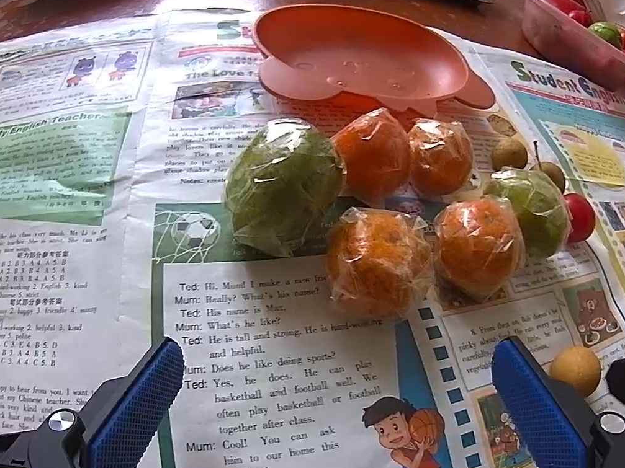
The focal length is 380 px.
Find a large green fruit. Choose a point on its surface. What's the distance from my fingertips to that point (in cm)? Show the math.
Where the fingertips would meet: pixel (335, 341), depth ≈ 13.1 cm
Large green fruit: pixel (285, 179), depth ≈ 13.7 cm
Forward = object depth - fingertip depth = 13.7 - 13.1 = 0.6 cm
Right of the fingertips ≈ -1.8 cm
Down from the fingertips ≈ -5.7 cm
Straight-line distance = √(forward² + right² + down²) = √(0.6² + (-1.8)² + (-5.7)²) = 6.0 cm
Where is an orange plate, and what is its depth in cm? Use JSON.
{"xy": [323, 51], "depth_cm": 26.1}
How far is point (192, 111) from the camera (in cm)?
20.4
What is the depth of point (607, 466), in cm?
5.0
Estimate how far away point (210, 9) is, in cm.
26.9
